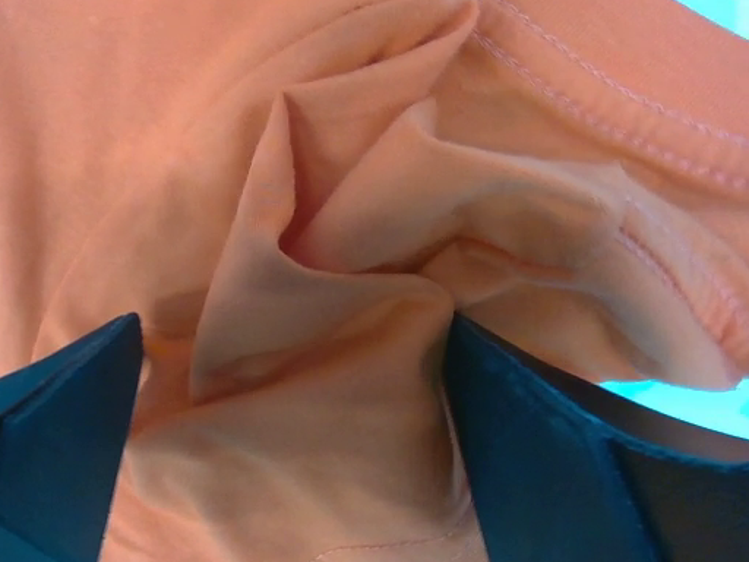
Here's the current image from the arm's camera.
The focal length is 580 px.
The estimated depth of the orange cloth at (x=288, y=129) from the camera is 12 centimeters.
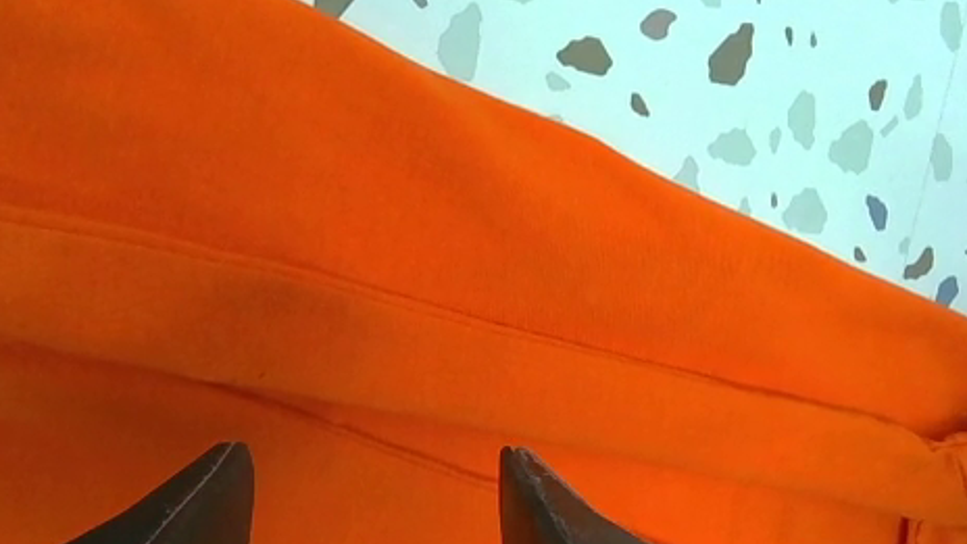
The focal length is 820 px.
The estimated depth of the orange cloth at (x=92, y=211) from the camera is 18 centimeters.
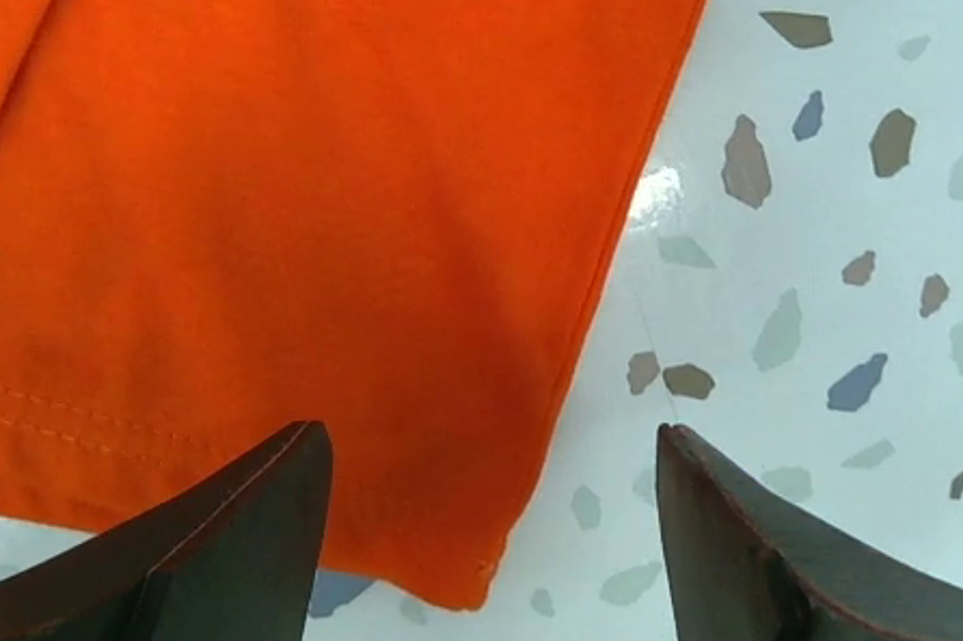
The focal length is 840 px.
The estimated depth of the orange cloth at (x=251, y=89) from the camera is 16 centimeters.
